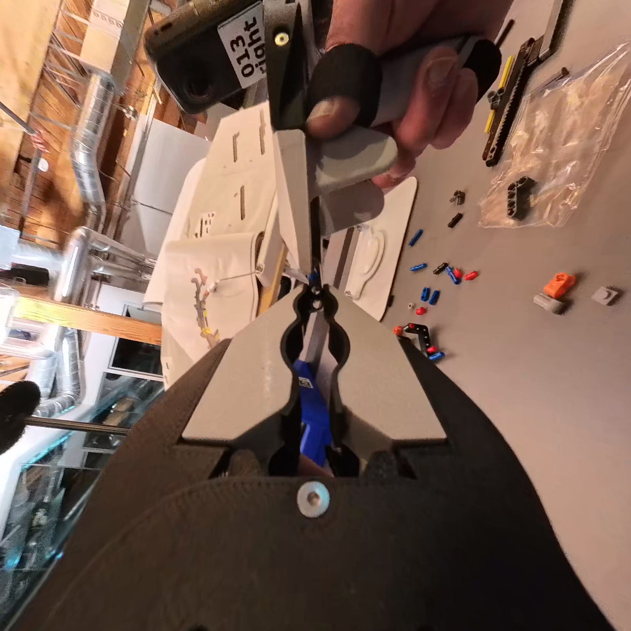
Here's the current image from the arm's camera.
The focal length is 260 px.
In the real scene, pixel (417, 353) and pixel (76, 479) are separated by 6.283 m, point to point.
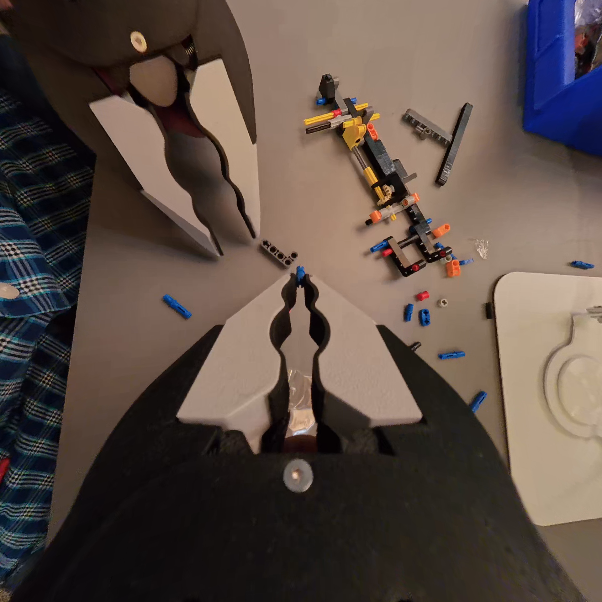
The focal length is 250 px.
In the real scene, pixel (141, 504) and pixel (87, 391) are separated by 0.180 m, point to point.
